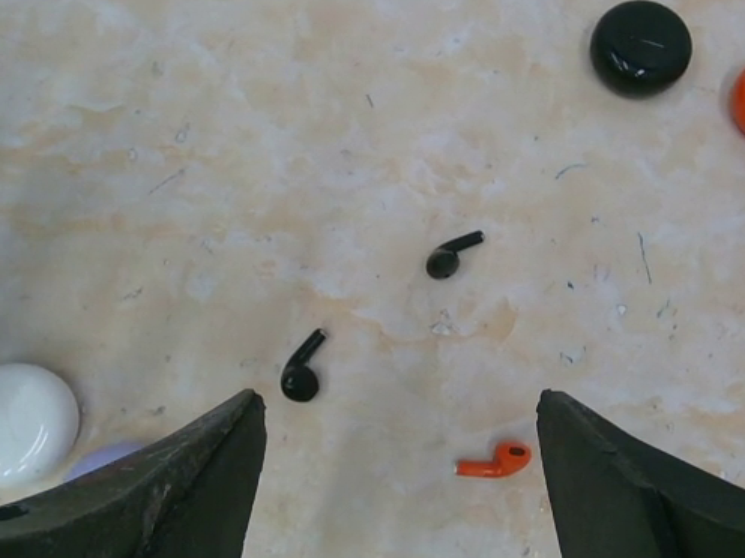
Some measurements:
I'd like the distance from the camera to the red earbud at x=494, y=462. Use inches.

around 9.8 in

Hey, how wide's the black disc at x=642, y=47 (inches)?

around 1.9 in

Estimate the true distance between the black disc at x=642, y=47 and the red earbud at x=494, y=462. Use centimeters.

around 20.9 cm

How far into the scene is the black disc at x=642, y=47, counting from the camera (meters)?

around 0.281 m

